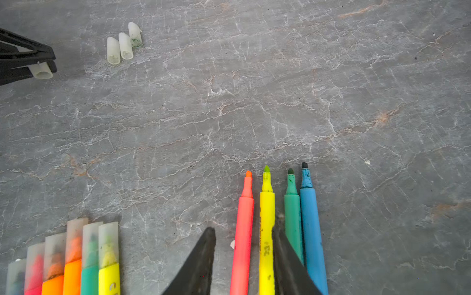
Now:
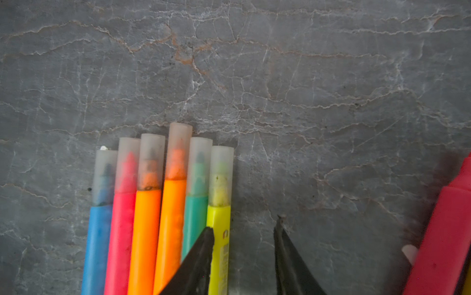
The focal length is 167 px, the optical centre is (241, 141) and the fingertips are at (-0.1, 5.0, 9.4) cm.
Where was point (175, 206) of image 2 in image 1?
[73, 281]
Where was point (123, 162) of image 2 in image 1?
[31, 265]
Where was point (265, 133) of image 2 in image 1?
[139, 203]
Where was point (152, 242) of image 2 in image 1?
out of view
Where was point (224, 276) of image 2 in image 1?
out of view
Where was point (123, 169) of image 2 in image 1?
[31, 270]
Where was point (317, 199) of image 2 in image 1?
[177, 234]
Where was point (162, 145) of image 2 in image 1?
[64, 239]
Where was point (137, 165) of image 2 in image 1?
[43, 262]
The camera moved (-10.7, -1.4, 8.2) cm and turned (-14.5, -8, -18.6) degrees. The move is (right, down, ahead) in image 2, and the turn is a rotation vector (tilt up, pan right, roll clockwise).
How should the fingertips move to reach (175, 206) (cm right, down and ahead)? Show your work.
In image 1: (73, 281)
Lens distortion: small
Corrected for the turn = (73, 281) rotated by (14.5, 8, 18.6) degrees = (108, 169)
Parallax in x = 108 - 175 = -67 px
Pixels from centre = 108 - 241 = -133 px
Depth = (focal length × move right - pixels from centre × move ahead) / parallax = (167 × (-10.7) - (-133) × 8.2) / (-67) = (-1786.9 - (-1090.6)) / (-67) = -696.3 / (-67) = 10.4 cm
Right of the camera ≈ -4.1 cm
Down from the camera ≈ 3.8 cm
Offset = (right, down, depth) - fingertips = (-4.1, 3.8, 10.4) - (-0.1, 5.0, 9.4) = (-4.0, -1.2, 1.0) cm
Would closing now pinch that exact spot? maybe
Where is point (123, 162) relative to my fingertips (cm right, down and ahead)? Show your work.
In image 1: (31, 265)
Lens distortion: small
Corrected for the turn = (31, 265) rotated by (14.5, 8, 18.6) degrees = (81, 146)
Parallax in x = 81 - 123 = -42 px
Pixels from centre = 81 - 241 = -160 px
Depth = (focal length × move right - pixels from centre × move ahead) / parallax = (167 × (-10.7) - (-160) × 8.2) / (-42) = (-1786.9 - (-1312)) / (-42) = -474.9 / (-42) = 11.3 cm
Right of the camera = (x - centre x) × depth / focal length = (123 - 241) × 11.3 / 167 = -8.0 cm
Down from the camera = (y - centre y) × depth / focal length = (162 - 141) × 11.3 / 167 = 1.4 cm
Offset = (right, down, depth) - fingertips = (-8.0, 1.4, 11.3) - (-0.1, 5.0, 9.4) = (-7.9, -3.6, 1.9) cm
Would closing now pinch that exact spot? no
